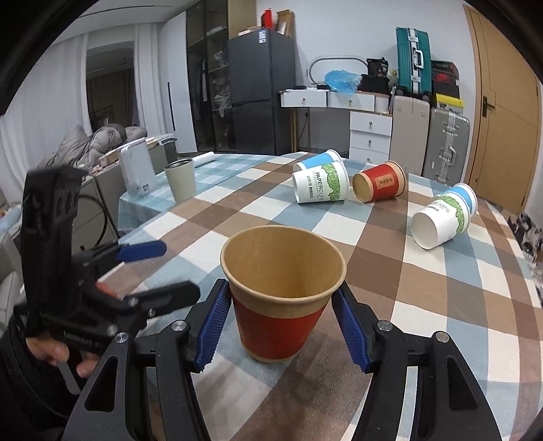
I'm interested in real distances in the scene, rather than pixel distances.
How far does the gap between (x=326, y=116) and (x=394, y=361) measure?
2.51 metres

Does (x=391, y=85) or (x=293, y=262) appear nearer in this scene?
(x=293, y=262)

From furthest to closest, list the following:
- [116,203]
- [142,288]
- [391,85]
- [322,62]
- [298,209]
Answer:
[322,62]
[391,85]
[116,203]
[298,209]
[142,288]

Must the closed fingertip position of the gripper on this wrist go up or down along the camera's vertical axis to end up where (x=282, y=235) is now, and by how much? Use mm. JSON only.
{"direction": "up", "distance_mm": 36}

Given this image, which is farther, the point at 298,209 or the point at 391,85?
the point at 391,85

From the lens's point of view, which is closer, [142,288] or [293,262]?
[293,262]

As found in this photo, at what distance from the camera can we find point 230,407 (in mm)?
116

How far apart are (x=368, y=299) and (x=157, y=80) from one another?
3.97 metres

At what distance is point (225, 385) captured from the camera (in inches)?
5.24

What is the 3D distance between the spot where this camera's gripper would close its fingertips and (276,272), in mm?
26

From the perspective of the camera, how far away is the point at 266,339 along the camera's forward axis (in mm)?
115

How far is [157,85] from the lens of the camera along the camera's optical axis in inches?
91.48

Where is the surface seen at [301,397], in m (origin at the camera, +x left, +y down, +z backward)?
(-0.016, 0.127, -0.124)

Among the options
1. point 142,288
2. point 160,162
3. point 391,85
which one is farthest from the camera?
point 391,85

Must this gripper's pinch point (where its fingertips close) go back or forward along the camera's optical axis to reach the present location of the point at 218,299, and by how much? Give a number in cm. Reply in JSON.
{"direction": "back", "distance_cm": 3.1}

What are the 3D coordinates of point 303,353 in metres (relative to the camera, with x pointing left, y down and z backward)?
(-0.019, 0.103, -0.158)

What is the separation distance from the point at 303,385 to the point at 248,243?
4.77 inches

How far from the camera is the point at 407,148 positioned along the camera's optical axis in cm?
142.9

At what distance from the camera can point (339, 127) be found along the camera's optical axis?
6.689ft

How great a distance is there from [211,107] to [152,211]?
265.1 centimetres

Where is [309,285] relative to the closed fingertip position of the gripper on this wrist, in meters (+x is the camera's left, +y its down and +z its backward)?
(-0.019, 0.000, -0.017)

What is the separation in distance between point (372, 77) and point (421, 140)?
0.72 meters

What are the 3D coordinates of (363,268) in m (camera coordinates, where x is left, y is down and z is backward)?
(-0.102, 0.042, -0.239)

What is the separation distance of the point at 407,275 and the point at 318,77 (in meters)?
2.49

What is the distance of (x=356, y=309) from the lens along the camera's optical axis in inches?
3.45

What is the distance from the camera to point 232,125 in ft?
8.37

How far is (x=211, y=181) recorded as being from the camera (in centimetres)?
76.8
